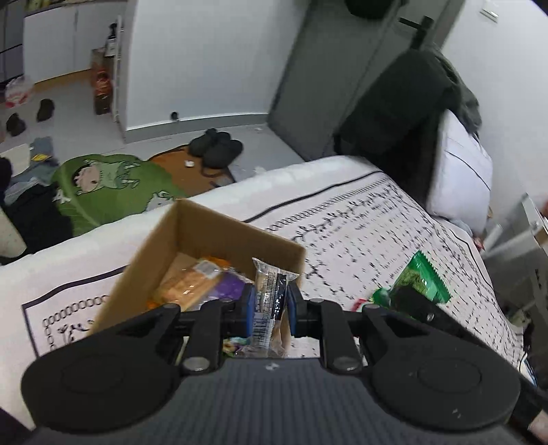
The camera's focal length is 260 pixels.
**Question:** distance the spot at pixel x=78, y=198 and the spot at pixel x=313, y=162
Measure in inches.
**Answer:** Somewhere around 34.5 in.

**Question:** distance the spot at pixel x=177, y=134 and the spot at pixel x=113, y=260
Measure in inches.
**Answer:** Somewhere around 43.9 in.

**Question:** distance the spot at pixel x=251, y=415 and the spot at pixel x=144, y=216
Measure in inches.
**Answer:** Somewhere around 13.5 in.

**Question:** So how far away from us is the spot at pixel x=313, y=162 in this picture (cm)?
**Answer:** 53.8 cm, roughly.

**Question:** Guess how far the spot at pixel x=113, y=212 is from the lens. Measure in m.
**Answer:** Somewhere near 0.803 m.

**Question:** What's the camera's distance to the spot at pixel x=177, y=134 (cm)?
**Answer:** 121.3 cm or so.

